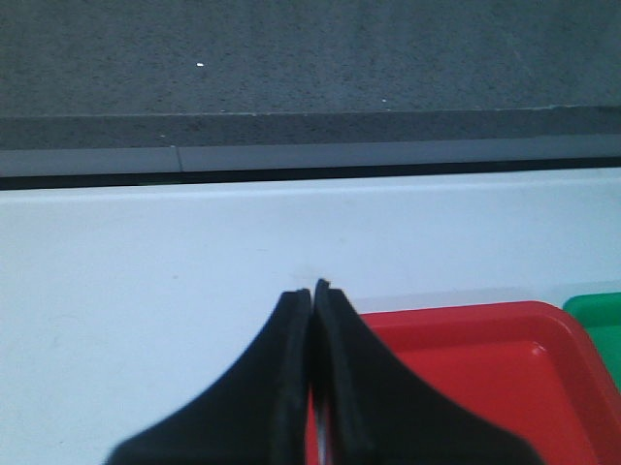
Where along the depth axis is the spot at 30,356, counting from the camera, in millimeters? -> Around 387 mm.
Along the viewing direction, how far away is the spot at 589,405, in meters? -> It's about 0.368 m away.
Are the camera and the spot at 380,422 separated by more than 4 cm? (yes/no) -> yes
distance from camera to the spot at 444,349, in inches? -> Depth: 16.0 in.
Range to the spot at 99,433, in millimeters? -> The depth is 353 mm.
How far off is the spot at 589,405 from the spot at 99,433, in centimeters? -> Estimated: 37.0 cm.
